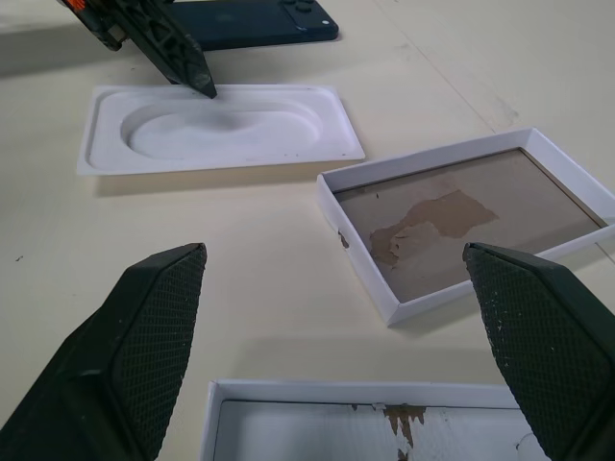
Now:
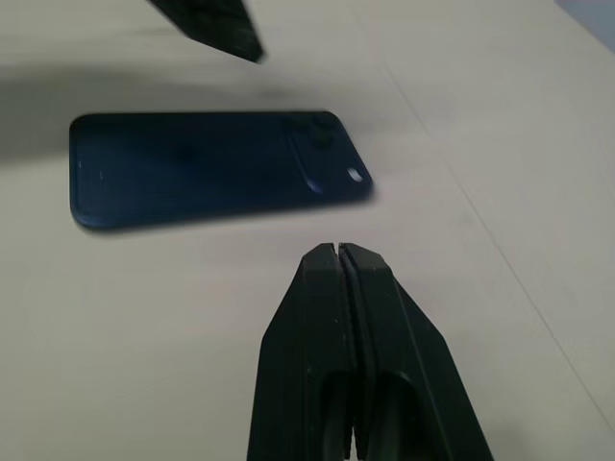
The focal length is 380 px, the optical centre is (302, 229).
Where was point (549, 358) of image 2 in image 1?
[461, 139]
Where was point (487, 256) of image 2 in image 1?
[421, 92]
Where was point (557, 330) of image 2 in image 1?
[470, 127]
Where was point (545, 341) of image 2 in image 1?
[460, 131]
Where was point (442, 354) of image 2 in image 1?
on the gripper
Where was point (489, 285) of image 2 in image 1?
[421, 106]
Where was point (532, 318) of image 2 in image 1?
[452, 121]
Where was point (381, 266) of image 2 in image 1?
on the gripper
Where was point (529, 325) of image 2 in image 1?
[449, 124]
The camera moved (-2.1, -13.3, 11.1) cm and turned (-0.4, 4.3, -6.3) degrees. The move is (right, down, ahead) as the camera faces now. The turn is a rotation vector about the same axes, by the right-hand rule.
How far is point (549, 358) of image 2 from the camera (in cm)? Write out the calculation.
In image 1: (461, 139)
Lens distortion: small
Corrected for the turn = (461, 139) rotated by (0.4, -4.3, 6.3) degrees = (437, 155)
Disparity in y = 155 - 358 = -203 px
Pixels from centre = 155 - 229 = -74 px
Depth = (focal length × move down - pixels from centre × move ahead) / disparity = (380 × (-13.3) - (-74) × 11.1) / (-203) = (-5054 - (-821.4)) / (-203) = -4232.6 / (-203) = 20.9 cm
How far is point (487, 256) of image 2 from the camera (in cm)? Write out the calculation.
In image 1: (421, 92)
Lens distortion: small
Corrected for the turn = (421, 92) rotated by (0.4, -4.3, 6.3) degrees = (405, 104)
Disparity in y = 104 - 256 = -152 px
Pixels from centre = 104 - 229 = -125 px
Depth = (focal length × move down - pixels from centre × move ahead) / disparity = (380 × (-13.3) - (-125) × 11.1) / (-152) = (-5054 - (-1387.5)) / (-152) = -3666.5 / (-152) = 24.1 cm
